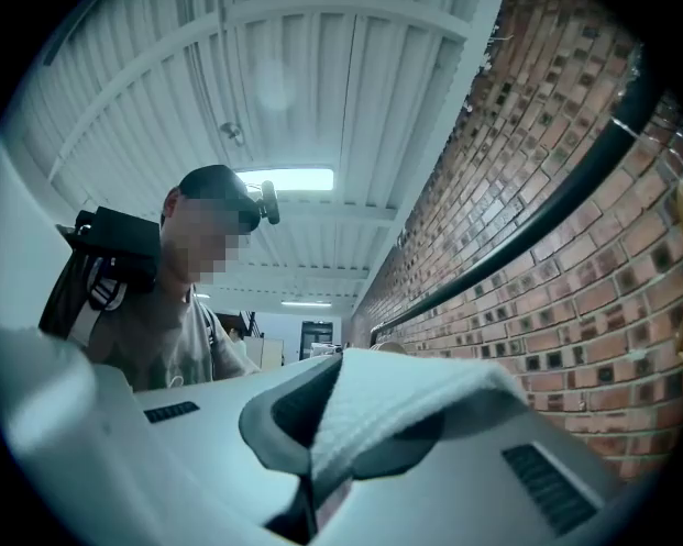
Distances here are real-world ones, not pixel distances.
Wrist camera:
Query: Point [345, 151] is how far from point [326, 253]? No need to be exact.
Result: Approximately 5 ft.
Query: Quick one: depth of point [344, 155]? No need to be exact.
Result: The camera is 4 ft from point [344, 155].
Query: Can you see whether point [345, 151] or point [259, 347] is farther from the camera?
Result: Point [259, 347] sits farther back.
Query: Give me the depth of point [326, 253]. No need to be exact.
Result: Maybe 9 ft.
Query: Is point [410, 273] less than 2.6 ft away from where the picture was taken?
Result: No.
